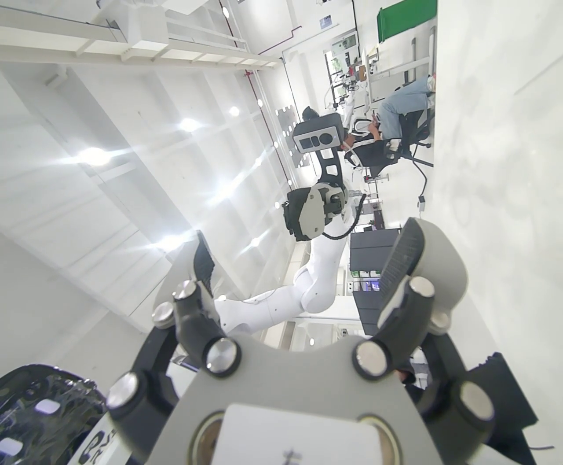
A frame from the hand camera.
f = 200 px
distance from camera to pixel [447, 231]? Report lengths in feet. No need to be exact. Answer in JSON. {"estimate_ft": 1}
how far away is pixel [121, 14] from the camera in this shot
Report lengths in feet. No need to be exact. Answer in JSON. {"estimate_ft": 12}
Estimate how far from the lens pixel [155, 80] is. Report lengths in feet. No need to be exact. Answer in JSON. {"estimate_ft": 14}
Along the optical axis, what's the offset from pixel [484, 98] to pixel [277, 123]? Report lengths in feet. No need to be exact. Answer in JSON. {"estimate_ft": 22}
